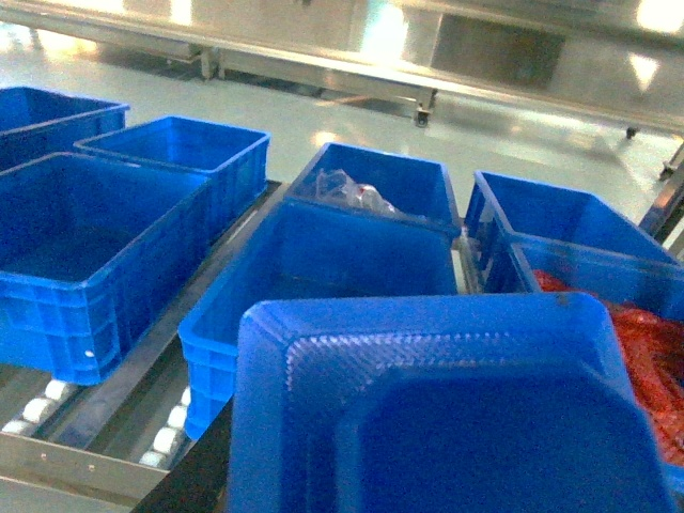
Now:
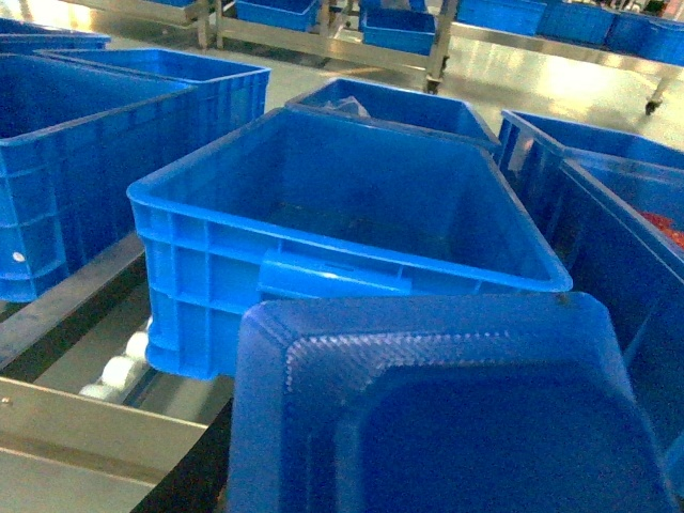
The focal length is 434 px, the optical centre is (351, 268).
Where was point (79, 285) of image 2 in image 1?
[131, 370]
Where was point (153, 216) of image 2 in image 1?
[195, 350]
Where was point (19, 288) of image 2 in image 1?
[88, 375]
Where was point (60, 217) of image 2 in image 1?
[117, 320]
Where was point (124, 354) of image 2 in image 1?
[167, 424]
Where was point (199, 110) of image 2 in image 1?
[211, 193]
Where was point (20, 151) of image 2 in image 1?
[95, 288]
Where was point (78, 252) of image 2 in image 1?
[127, 339]
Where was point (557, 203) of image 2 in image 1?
[505, 280]
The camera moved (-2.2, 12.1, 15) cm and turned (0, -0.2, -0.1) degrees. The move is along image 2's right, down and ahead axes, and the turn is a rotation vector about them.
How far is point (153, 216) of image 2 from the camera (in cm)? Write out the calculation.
In image 1: (195, 350)
Lens distortion: small
Corrected for the turn = (195, 350) rotated by (0, 0.2, 0.1) degrees = (197, 350)
Parallax in y = 350 - 216 = 134 px
Pixels from centre = 350 - 268 = 82 px
Depth = (focal length * move down - pixels from centre * move ahead) / parallax = (434 * 12.1 - 82 * 15) / 134 = (5251.4 - 1230) / 134 = 4021.4 / 134 = 30.0 cm
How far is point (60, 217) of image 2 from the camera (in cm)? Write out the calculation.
In image 1: (117, 320)
Lens distortion: small
Corrected for the turn = (117, 320) rotated by (0, 0.2, 0.1) degrees = (119, 319)
Parallax in y = 319 - 217 = 102 px
Pixels from centre = 319 - 268 = 51 px
Depth = (focal length * move down - pixels from centre * move ahead) / parallax = (434 * 12.1 - 51 * 15) / 102 = (5251.4 - 765) / 102 = 4486.4 / 102 = 44.0 cm
